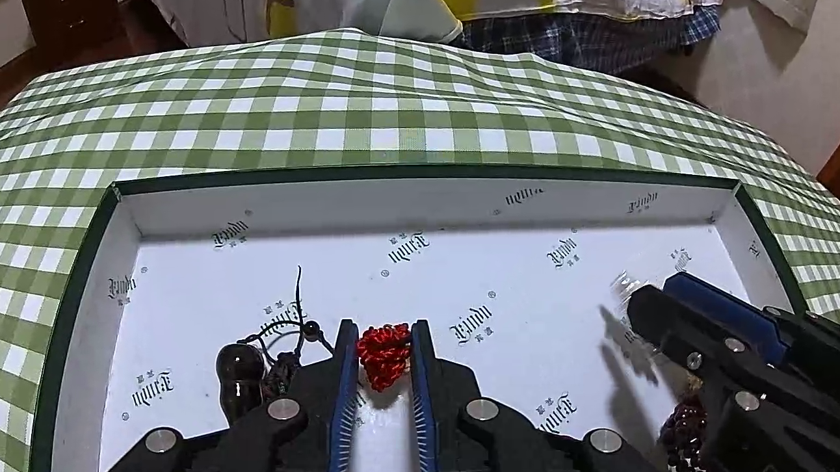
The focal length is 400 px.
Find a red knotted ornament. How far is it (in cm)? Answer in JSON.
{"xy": [384, 356], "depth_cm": 11.9}
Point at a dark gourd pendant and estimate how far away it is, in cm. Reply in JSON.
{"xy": [238, 379], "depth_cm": 11.4}
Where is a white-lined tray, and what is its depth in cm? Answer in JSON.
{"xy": [516, 212], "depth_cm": 16.7}
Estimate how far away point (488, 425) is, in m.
0.071
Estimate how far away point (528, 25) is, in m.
0.394
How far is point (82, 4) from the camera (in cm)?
113.4
